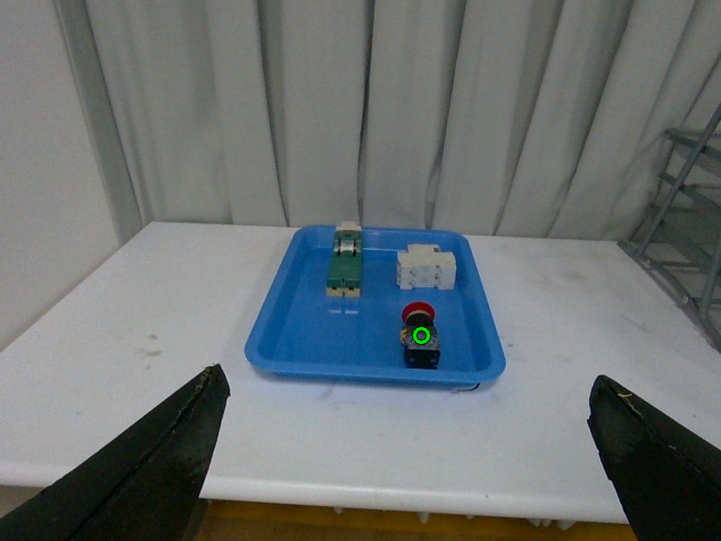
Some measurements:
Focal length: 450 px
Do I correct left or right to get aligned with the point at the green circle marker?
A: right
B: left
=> A
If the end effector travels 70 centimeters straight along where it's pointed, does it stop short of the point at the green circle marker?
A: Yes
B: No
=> B
